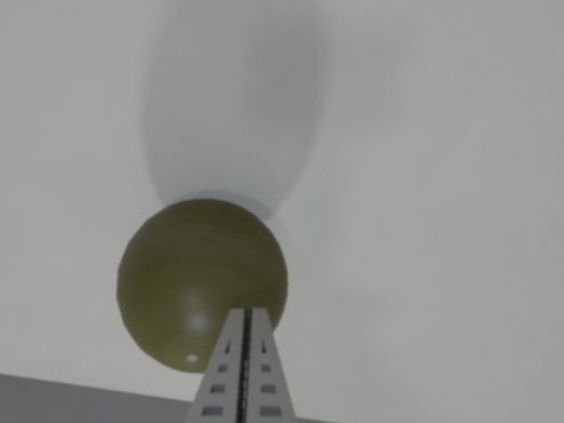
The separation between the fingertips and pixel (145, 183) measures 0.080 m.
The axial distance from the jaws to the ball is 0.010 m.
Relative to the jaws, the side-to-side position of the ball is 0.017 m to the left.
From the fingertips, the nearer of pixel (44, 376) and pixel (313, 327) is pixel (313, 327).
